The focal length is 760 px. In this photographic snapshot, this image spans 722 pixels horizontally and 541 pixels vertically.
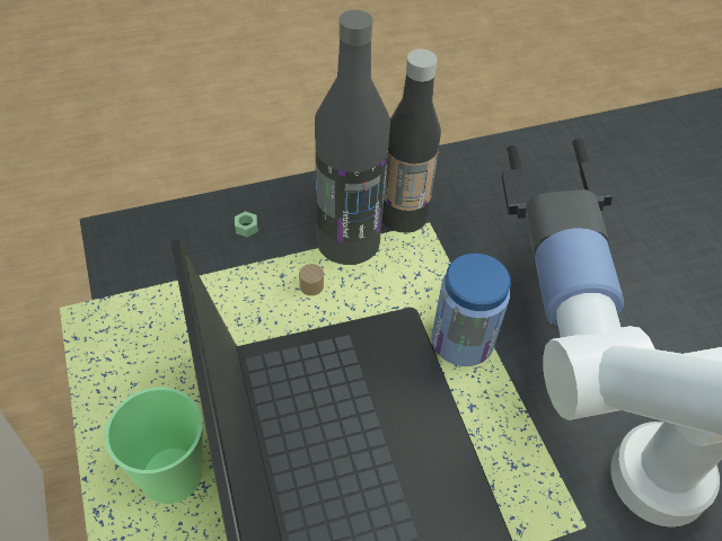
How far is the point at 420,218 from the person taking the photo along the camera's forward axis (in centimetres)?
91.1

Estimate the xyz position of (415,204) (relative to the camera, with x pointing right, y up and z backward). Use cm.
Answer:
(6.4, 7.7, -88.7)

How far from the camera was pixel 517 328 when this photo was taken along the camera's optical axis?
2.768 feet

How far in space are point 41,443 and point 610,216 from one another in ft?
3.470

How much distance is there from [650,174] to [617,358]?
45.8 centimetres

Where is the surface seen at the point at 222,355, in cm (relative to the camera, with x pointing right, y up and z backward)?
(-12.2, -7.5, -68.1)

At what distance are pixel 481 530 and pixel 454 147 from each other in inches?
20.56

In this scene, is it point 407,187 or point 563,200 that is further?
point 407,187

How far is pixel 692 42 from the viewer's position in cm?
223.8

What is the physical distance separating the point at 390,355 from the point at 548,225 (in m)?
0.211

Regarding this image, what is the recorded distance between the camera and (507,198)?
2.721 ft

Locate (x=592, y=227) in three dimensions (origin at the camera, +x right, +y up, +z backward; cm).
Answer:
(23.2, 4.4, -75.9)

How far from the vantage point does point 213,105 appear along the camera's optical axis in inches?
77.85

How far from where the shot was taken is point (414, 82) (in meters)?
0.769

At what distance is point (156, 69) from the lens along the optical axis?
6.754ft

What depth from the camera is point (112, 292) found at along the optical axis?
855 mm

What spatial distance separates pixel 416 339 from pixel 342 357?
83mm

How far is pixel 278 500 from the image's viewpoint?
0.701m

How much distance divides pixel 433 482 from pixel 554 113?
4.927 feet
